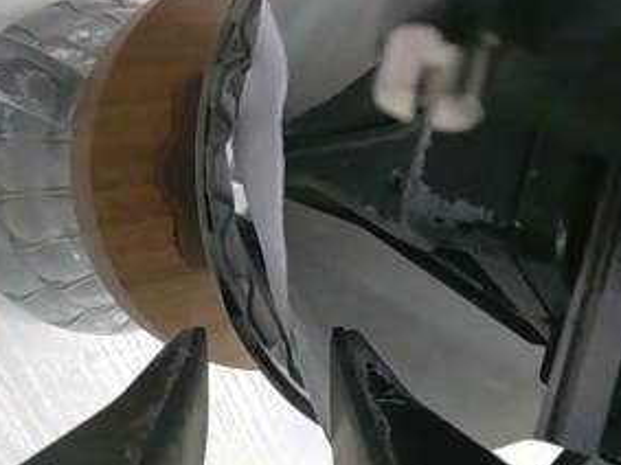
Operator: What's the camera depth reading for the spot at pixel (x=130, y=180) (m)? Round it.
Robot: 0.18 m
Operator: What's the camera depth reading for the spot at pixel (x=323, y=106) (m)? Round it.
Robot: 0.17 m
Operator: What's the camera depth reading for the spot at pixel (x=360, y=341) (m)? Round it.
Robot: 0.14 m
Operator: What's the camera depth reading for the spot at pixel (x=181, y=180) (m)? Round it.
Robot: 0.18 m
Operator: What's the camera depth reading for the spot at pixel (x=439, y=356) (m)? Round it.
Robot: 0.18 m
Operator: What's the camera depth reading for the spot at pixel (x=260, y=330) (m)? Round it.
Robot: 0.15 m
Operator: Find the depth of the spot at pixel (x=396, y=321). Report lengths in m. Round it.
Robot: 0.18 m
